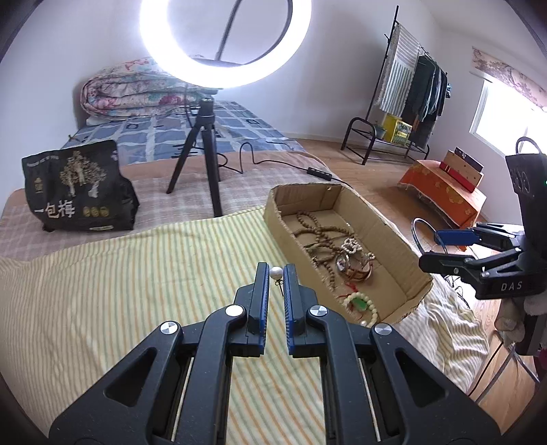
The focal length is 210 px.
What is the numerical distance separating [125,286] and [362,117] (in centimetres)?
248.5

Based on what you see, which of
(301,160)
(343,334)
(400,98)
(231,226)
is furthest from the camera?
(400,98)

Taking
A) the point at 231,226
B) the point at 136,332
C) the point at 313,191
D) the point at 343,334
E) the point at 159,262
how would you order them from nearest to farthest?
the point at 343,334, the point at 136,332, the point at 159,262, the point at 231,226, the point at 313,191

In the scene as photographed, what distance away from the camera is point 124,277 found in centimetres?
21.7

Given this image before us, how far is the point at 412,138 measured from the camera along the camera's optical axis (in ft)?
6.50

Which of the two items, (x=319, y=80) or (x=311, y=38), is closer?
(x=311, y=38)

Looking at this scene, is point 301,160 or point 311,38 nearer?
point 301,160

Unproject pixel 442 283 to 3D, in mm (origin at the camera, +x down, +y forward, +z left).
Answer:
(141, 315, -348)

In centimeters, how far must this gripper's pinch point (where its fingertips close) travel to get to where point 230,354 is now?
6.9

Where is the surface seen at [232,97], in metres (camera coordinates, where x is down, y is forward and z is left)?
(-0.913, 1.426, 0.326)

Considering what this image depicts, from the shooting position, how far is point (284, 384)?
0.545 ft

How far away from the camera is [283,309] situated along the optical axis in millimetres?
240

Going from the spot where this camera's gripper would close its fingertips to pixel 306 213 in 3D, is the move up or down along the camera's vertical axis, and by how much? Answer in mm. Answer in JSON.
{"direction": "up", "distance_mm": 38}

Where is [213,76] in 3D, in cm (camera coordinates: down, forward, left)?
(-19.7, 24.3, 8.6)

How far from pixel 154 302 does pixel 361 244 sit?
1.124ft

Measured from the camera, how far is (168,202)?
1.170 ft

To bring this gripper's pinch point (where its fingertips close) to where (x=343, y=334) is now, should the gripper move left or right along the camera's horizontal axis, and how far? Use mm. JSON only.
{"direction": "right", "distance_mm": 25}

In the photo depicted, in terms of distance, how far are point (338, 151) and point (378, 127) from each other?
48.5 centimetres

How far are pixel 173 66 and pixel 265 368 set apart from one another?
0.37 m

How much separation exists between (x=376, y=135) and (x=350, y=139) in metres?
0.34

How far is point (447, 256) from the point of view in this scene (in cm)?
12.9

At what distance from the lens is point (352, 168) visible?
5.260 feet

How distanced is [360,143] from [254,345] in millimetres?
2467

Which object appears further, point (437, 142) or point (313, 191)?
point (437, 142)

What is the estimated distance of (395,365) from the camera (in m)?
0.04

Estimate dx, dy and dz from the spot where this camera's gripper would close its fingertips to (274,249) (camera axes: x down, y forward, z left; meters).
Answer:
(0.017, 0.187, 0.000)

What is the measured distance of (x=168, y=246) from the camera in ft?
0.91
